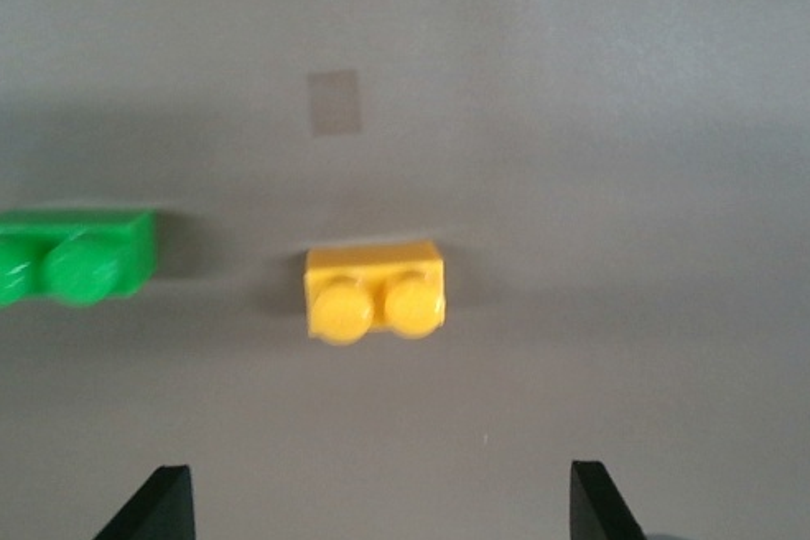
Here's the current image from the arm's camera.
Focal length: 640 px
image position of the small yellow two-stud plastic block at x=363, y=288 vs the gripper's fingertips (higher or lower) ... higher
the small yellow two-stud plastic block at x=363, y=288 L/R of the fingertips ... left
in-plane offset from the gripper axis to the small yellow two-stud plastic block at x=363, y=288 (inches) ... 1 to the left; 1 up
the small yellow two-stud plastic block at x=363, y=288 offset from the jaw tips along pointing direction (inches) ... 5
